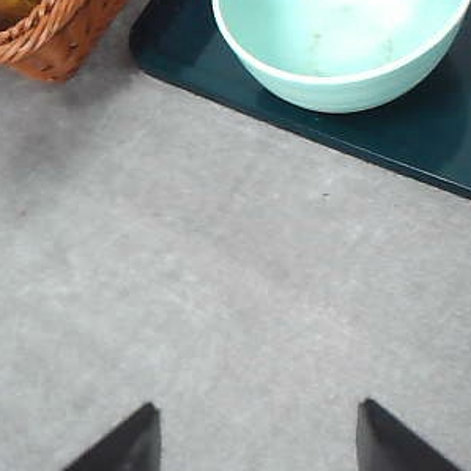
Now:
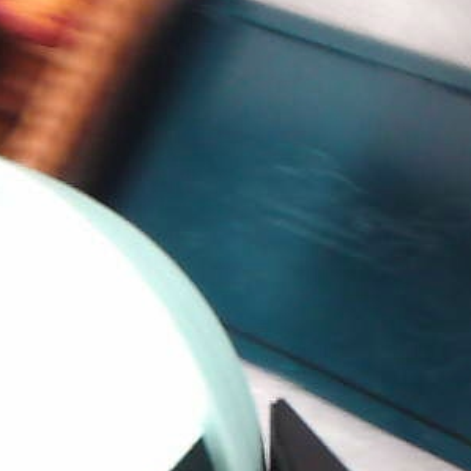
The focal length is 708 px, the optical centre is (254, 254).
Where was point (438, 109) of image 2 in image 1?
out of view
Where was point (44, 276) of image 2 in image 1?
out of view
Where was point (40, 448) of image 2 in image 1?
out of view
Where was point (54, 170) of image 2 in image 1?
out of view
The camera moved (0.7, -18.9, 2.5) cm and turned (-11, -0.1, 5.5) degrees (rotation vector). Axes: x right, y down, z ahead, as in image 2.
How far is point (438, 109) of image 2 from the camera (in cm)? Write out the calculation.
In image 1: out of view, so can't triangulate
Depth by eye ~ 32.7 cm
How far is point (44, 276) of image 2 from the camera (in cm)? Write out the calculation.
In image 1: out of view, so can't triangulate
Depth by eye ~ 13.3 cm
